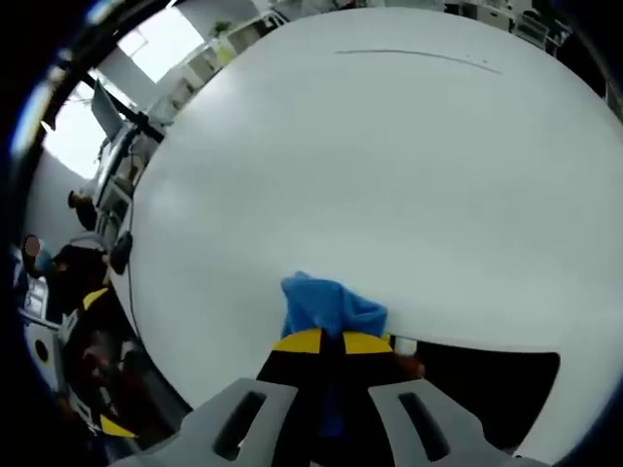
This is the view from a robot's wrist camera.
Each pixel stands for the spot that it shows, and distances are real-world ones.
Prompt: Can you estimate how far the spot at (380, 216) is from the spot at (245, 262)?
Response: approx 0.118 m

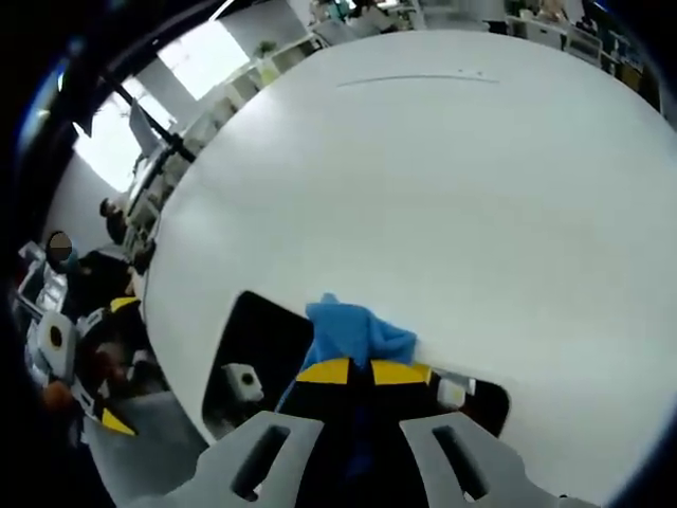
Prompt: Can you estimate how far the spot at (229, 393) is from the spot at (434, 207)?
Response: approx 0.234 m

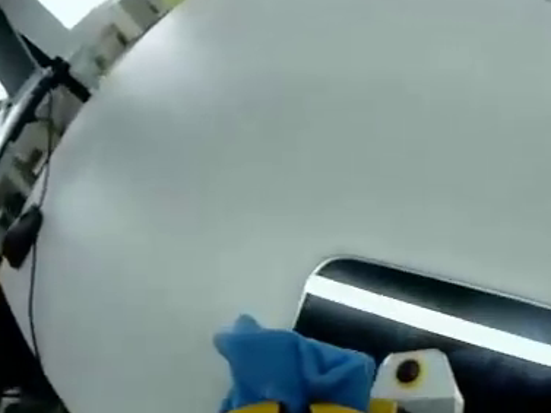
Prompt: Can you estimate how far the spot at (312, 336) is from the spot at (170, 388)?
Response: approx 0.092 m

